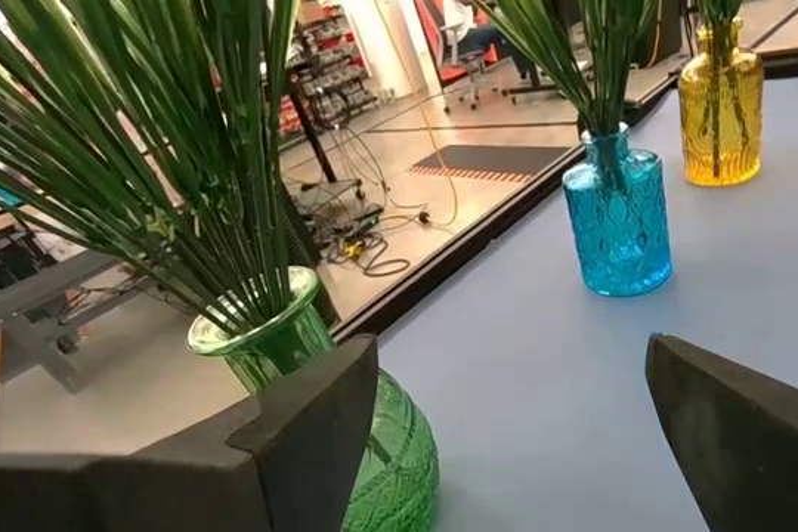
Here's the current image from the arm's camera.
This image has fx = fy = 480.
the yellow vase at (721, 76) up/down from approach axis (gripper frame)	up 72 mm
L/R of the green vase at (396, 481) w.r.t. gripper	left
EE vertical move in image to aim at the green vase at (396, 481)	down
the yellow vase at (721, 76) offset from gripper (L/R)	right 188 mm
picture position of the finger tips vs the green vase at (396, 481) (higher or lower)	higher
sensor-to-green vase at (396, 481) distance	195 mm
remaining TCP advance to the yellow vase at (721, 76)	312 mm
